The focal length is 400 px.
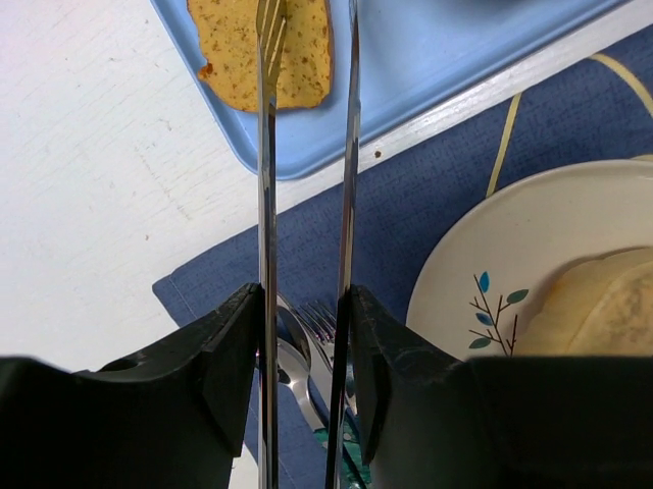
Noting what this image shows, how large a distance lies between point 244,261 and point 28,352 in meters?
0.258

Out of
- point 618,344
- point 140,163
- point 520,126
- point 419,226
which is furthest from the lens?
point 140,163

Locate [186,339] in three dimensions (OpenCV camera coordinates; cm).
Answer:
(-3.0, 2.1, 9.1)

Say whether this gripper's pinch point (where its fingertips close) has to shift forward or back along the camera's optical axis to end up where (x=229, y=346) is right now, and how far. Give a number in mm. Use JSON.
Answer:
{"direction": "back", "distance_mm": 52}

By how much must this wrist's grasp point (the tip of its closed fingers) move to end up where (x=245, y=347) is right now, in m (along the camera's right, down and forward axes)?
(-0.016, 0.012, -0.032)

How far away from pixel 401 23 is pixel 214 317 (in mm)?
193

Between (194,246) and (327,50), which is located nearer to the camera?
(327,50)

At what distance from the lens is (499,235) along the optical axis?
9.05 inches

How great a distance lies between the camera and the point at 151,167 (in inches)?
11.22

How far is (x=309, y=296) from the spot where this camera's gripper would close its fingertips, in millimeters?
129

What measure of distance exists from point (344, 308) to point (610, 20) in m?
0.197

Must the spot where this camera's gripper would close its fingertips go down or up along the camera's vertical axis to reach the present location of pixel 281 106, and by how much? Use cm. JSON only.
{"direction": "up", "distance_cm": 9.7}

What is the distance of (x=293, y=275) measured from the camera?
0.275 meters

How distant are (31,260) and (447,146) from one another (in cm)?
34.6

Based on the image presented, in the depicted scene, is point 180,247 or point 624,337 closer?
point 624,337

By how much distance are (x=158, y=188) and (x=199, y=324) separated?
0.214 metres

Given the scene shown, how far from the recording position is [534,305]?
9.29 inches

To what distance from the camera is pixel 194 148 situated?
27.2cm

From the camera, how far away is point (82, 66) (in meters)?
0.277

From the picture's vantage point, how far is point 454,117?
0.737ft

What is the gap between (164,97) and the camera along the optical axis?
0.877ft

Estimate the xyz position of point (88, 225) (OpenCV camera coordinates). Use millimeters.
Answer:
(-182, -18, 314)

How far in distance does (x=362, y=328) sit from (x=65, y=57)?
0.988 feet

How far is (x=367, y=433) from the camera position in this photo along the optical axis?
8.6cm

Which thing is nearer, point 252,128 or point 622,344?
point 622,344

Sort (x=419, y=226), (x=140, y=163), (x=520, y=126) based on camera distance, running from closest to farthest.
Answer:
(x=520, y=126), (x=419, y=226), (x=140, y=163)

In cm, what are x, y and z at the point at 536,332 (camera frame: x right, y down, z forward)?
(11.2, 4.3, 20.5)
